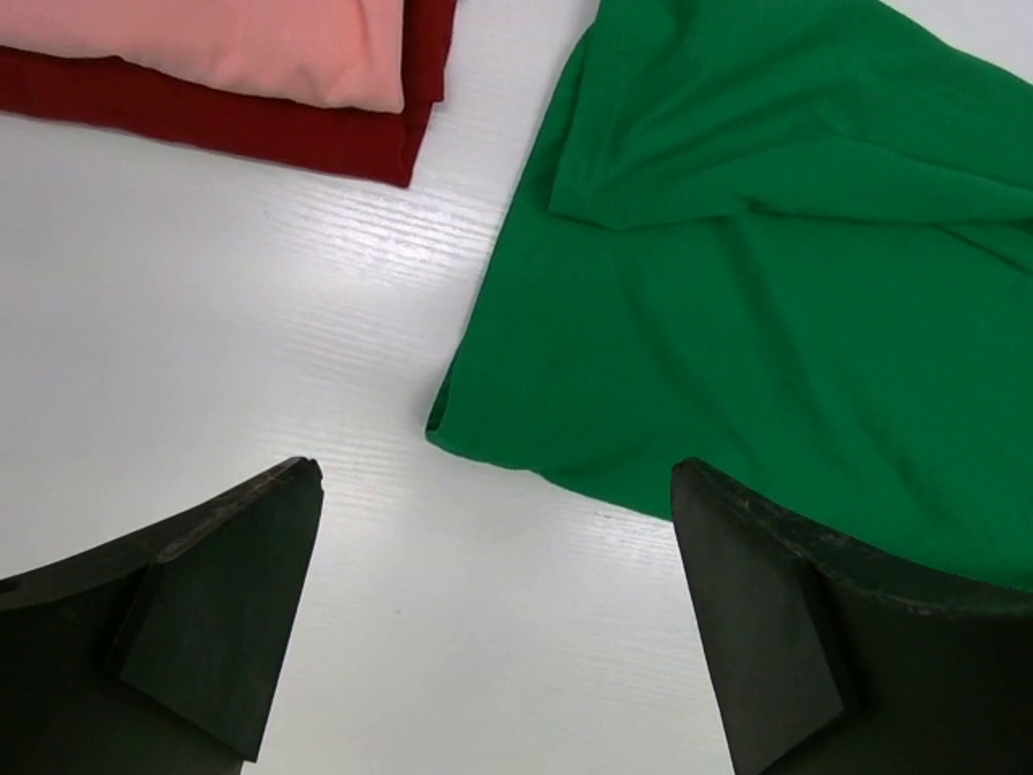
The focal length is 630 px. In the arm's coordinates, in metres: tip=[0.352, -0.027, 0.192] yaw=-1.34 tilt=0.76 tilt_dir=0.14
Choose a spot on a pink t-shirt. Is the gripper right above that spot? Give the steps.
Pink t-shirt: at (313, 52)
Going straight down, the gripper lands at: (480, 385)
Offset right in the picture ≈ -0.067 m
Offset up in the picture ≈ 0.142 m
Picture right, in the arm's axes = (cos(yaw), sin(yaw)) = (cos(-1.34), sin(-1.34)) = (0.229, -0.973)
Picture up, in the arm's axes = (-sin(yaw), cos(yaw)) = (0.973, 0.229)
Move = offset right · picture right + offset up · picture up = -0.067 · (0.229, -0.973) + 0.142 · (0.973, 0.229) = (0.123, 0.098) m
Target = tip + move = (0.352, -0.027) + (0.123, 0.098) = (0.475, 0.071) m
Length of the move = √(0.123² + 0.098²) = 0.157 m
Lined up (within 0.02 m)? 0.157 ≥ 0.02, so no
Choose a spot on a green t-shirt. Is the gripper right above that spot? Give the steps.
Green t-shirt: at (762, 267)
Going straight down, the gripper lands at: (480, 385)
Offset right in the picture ≈ 0.143 m
Offset up in the picture ≈ 0.059 m
Picture right, in the arm's axes = (cos(yaw), sin(yaw)) = (cos(-1.34), sin(-1.34)) = (0.229, -0.973)
Picture up, in the arm's axes = (-sin(yaw), cos(yaw)) = (0.973, 0.229)
Move = offset right · picture right + offset up · picture up = 0.143 · (0.229, -0.973) + 0.059 · (0.973, 0.229) = (0.090, -0.126) m
Target = tip + move = (0.352, -0.027) + (0.090, -0.126) = (0.442, -0.153) m
Length of the move = √(0.090² + (-0.126)²) = 0.155 m
Lined up (within 0.02 m)? 0.155 ≥ 0.02, so no
